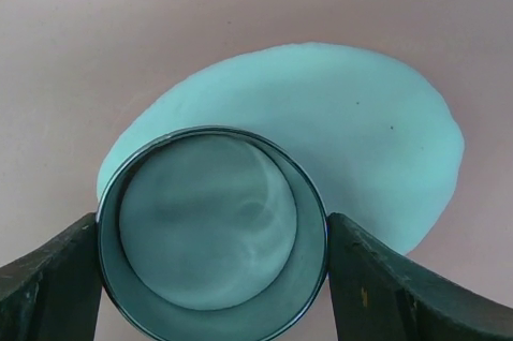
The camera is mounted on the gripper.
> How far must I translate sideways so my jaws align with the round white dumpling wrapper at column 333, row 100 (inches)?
Right: 1.5 inches.
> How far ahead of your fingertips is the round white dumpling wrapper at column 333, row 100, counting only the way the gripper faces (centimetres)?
3.8 centimetres.
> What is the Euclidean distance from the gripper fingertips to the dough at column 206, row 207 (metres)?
0.012 metres.
